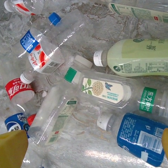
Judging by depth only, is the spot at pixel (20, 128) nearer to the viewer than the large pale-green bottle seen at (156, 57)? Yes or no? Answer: No.
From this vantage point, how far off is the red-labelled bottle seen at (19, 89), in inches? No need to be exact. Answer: 14 in.
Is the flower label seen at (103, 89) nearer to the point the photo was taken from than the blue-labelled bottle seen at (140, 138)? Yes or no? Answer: No.
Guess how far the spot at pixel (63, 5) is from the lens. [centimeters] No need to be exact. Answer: 36 cm.
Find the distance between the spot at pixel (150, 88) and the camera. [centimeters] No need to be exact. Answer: 21 cm.
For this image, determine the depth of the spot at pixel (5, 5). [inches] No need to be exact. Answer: 17 in.
